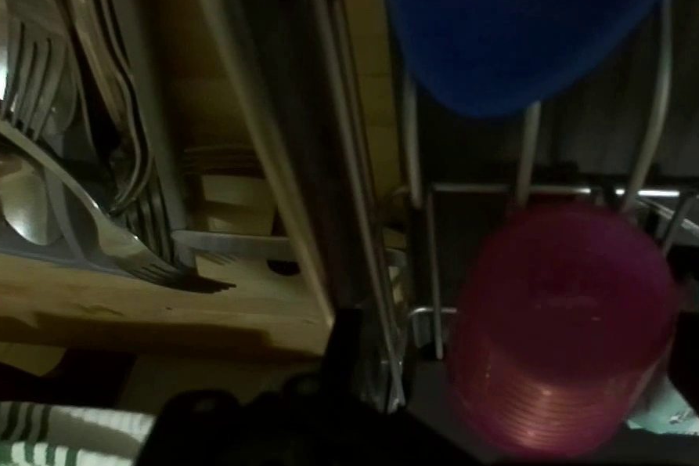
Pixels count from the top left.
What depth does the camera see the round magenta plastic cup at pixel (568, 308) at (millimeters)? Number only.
157

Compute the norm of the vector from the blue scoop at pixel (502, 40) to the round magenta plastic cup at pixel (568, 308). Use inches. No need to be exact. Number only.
3

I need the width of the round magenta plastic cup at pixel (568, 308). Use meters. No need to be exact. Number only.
0.06

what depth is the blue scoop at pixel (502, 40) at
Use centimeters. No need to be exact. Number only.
12

